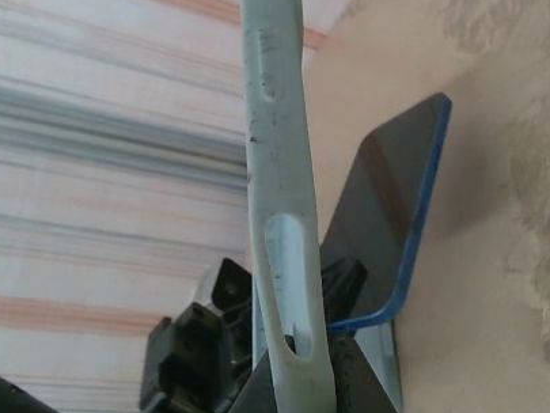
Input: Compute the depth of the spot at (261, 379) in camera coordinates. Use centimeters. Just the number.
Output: 7.9
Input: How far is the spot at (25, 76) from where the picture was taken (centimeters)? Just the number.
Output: 68.9
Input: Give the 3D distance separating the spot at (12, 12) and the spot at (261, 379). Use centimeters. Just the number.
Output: 62.4
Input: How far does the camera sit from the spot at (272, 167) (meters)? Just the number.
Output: 0.083
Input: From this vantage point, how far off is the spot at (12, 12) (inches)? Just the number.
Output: 23.0
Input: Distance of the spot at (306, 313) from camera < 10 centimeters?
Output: Yep
